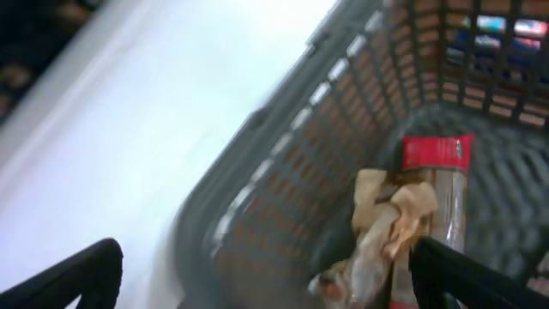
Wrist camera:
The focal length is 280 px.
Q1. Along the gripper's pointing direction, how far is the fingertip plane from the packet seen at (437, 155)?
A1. 27.5 centimeters

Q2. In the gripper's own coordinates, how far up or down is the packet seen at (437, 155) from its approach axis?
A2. Down by 9.8 centimeters

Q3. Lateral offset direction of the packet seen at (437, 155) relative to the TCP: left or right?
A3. Right

